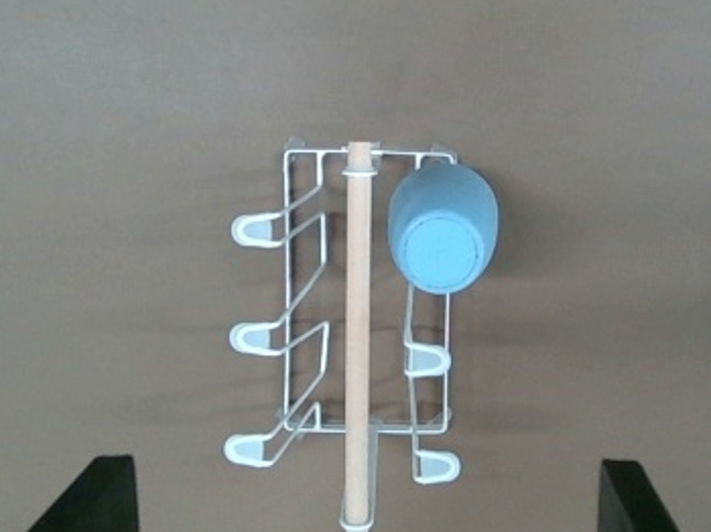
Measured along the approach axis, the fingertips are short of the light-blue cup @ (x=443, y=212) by 30.8 centimeters.
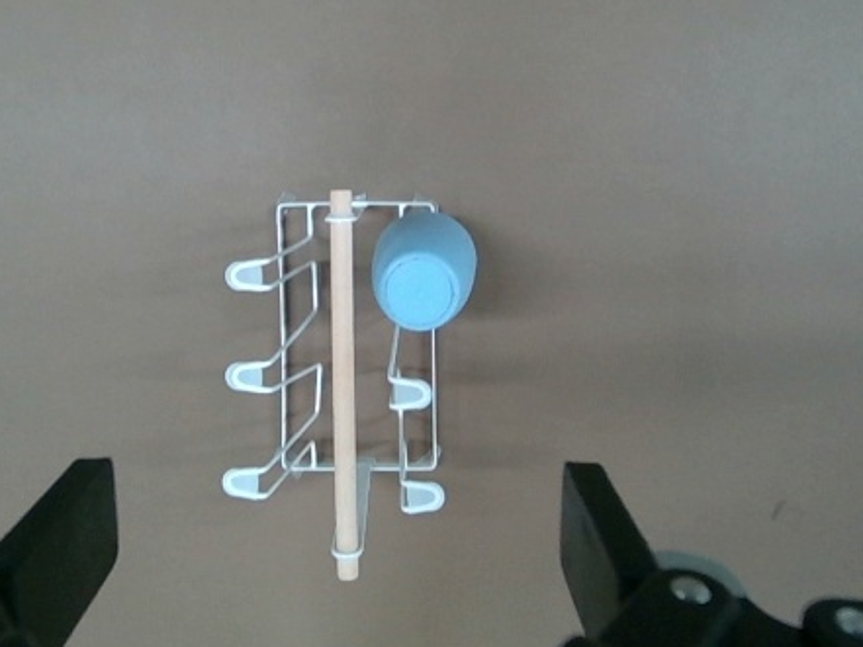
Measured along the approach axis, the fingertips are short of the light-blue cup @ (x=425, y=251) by 32.4 centimeters.
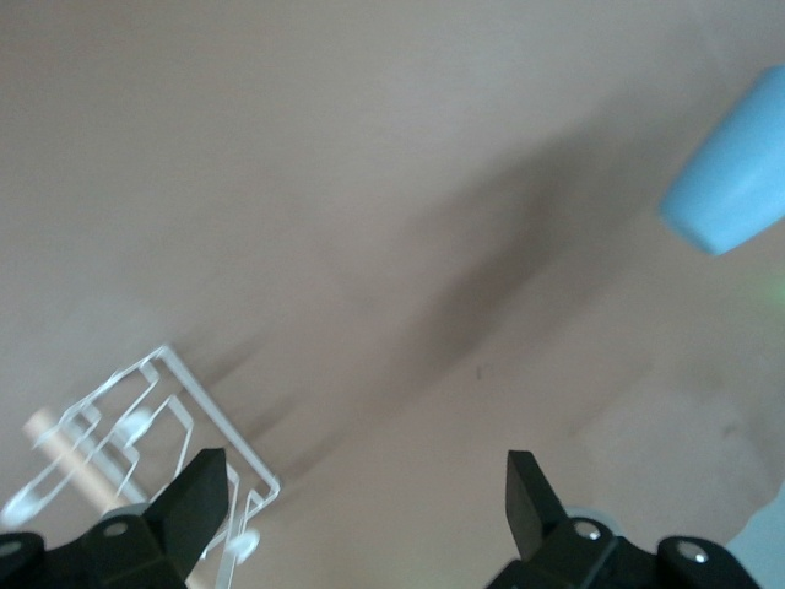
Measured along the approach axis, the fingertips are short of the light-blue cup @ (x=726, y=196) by 23.8 centimeters.
